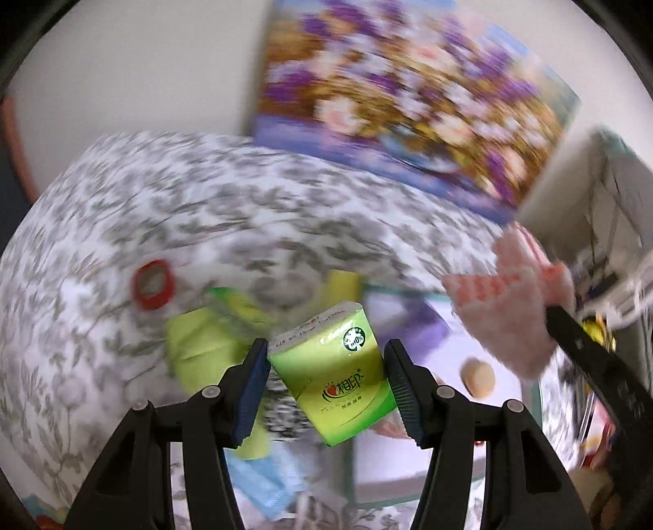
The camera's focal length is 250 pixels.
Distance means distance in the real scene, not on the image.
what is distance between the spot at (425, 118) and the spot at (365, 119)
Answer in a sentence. My estimate is 10.9 cm.
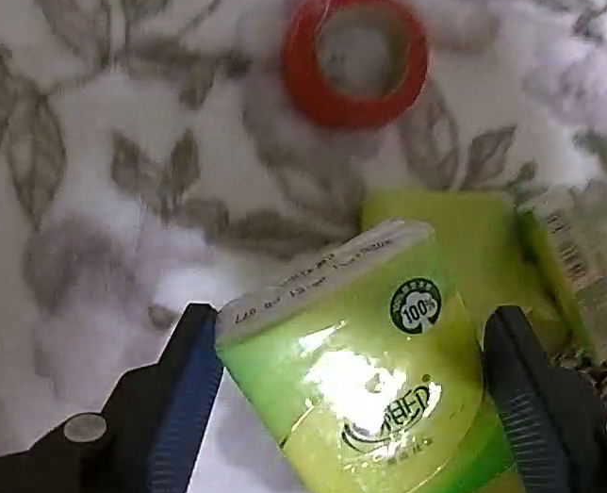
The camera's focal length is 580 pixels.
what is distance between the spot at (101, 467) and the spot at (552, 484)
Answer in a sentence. My estimate is 6.8 cm.
